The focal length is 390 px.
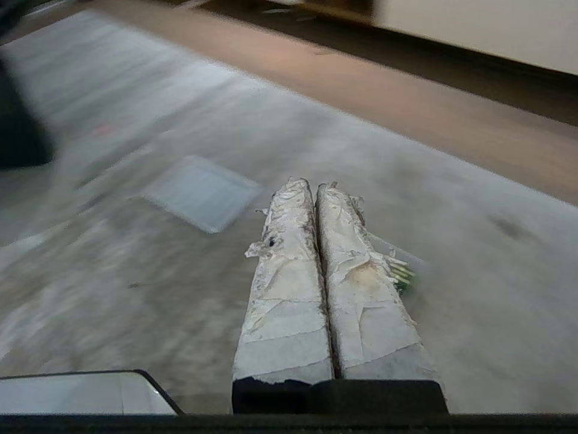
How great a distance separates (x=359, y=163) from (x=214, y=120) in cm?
51.0

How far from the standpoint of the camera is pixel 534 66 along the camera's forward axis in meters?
1.259

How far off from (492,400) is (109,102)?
1.445m

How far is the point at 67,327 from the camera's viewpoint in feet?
2.665

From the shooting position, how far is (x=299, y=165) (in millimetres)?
1087

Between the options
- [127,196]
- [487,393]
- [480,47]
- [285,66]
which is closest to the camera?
[487,393]

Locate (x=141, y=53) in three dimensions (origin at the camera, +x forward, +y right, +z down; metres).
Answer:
(1.636, -0.635, -0.698)

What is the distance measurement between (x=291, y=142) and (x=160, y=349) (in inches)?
26.76

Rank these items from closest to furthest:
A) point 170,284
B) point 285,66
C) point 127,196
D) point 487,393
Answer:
point 487,393
point 170,284
point 127,196
point 285,66

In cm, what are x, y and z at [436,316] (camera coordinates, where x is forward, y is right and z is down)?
(77.0, 29.1, 19.8)

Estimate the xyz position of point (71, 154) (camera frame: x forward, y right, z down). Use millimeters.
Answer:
(1204, -690, -198)

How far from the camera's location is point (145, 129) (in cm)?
126.0

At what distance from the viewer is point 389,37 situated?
1.532 m

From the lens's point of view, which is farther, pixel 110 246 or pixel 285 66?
pixel 285 66

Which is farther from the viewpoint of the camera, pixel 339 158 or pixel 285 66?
pixel 285 66

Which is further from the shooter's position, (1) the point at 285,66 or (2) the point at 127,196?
(1) the point at 285,66

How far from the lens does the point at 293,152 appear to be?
1124 millimetres

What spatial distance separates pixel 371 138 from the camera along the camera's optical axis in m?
1.145

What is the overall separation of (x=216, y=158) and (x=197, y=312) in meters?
0.491

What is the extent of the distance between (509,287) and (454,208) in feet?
0.751

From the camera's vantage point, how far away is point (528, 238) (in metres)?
0.877

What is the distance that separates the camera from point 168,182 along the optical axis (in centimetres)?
108.0

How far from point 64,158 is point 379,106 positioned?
1.013 meters
